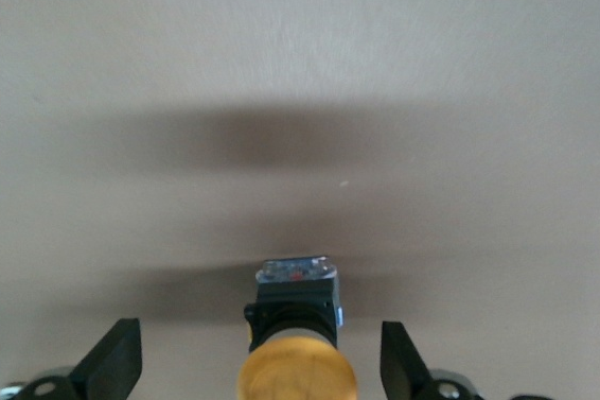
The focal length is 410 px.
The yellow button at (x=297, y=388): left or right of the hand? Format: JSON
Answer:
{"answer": "right"}
